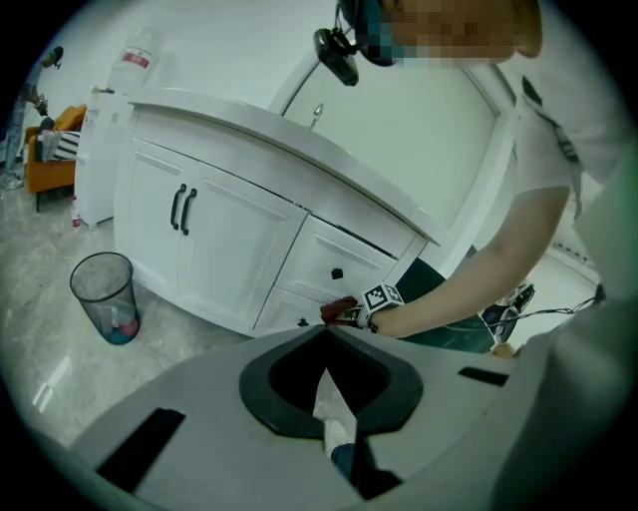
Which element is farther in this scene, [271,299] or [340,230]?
[271,299]

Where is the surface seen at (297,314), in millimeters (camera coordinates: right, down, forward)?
(-78, 198, 466)

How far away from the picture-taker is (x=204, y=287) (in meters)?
0.393

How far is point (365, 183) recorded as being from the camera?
286 mm

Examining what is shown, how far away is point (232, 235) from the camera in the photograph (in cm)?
33.9

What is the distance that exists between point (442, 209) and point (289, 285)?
4.386 ft

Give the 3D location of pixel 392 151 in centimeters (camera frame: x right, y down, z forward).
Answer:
(46.3, -67.4, 82.4)

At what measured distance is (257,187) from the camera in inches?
11.87

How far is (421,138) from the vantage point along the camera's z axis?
787mm

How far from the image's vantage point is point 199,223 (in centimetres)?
31.5

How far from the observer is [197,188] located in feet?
0.920

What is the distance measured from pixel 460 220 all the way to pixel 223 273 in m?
1.696

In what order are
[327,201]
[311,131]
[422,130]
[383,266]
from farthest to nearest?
[422,130] → [383,266] → [327,201] → [311,131]

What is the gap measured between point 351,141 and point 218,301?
3.467 feet

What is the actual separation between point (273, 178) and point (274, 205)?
0.059m

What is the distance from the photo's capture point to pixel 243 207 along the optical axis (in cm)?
31.6

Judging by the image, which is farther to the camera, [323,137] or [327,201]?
[327,201]

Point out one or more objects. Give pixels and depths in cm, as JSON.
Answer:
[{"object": "cabinet", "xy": [230, 231], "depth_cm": 33.4}, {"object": "distant cloth", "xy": [338, 310], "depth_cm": 43.5}]
